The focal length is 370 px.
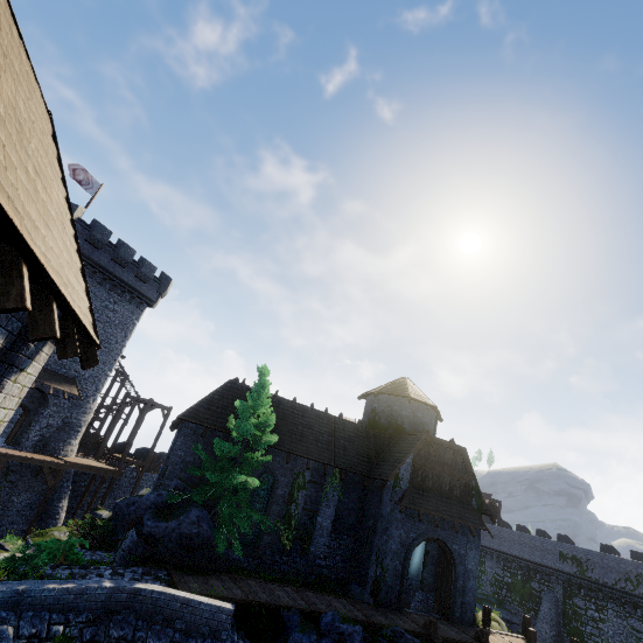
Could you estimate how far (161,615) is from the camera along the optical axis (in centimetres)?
1152

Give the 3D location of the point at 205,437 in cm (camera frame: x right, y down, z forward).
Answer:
(-644, 646, 2146)

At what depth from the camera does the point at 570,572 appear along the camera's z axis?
123ft

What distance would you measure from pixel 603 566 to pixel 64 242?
48586 mm

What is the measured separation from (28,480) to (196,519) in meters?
19.1

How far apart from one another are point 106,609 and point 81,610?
0.73m

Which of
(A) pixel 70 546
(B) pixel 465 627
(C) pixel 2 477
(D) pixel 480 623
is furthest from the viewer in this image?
(C) pixel 2 477

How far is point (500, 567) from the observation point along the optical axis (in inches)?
1789

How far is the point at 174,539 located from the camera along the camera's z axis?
646 inches

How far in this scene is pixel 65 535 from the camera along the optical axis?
22737 millimetres

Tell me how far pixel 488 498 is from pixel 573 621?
53.1 feet

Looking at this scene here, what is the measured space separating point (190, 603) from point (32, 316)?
10.9 metres

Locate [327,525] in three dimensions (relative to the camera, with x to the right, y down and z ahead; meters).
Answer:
(0.40, 11.86, 22.24)

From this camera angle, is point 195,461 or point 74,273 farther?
point 195,461

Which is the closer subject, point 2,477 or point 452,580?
point 452,580

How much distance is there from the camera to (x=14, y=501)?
2697 centimetres

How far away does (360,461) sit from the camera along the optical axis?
24.2m

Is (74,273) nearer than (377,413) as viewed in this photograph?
Yes

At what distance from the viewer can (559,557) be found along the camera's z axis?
1538 inches

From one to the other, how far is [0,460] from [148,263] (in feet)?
58.3

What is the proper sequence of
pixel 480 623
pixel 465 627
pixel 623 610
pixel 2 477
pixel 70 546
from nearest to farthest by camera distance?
pixel 70 546
pixel 465 627
pixel 480 623
pixel 2 477
pixel 623 610

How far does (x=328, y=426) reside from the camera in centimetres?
2515

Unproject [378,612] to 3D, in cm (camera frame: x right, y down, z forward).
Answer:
(280, 1394, 1846)
